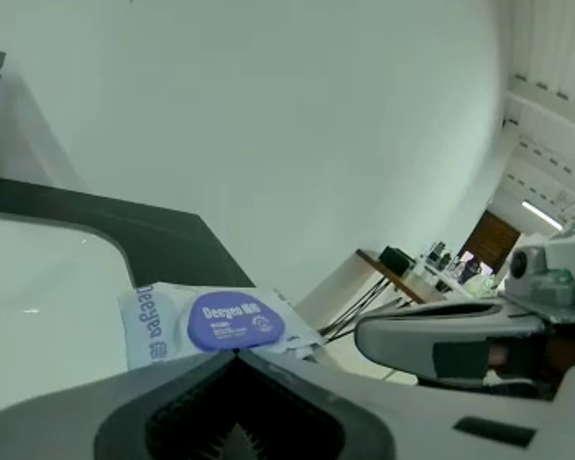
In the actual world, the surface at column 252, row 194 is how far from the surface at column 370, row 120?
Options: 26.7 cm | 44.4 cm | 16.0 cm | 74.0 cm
44.4 cm
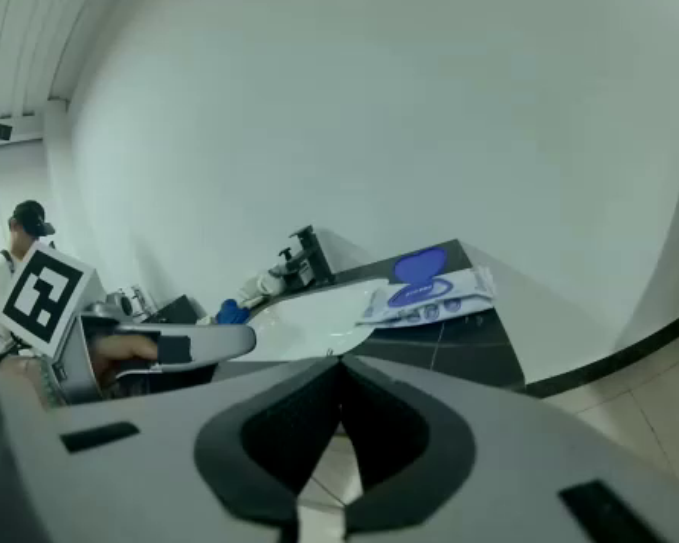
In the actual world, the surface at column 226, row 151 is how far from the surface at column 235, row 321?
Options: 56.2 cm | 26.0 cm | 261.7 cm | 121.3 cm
56.2 cm
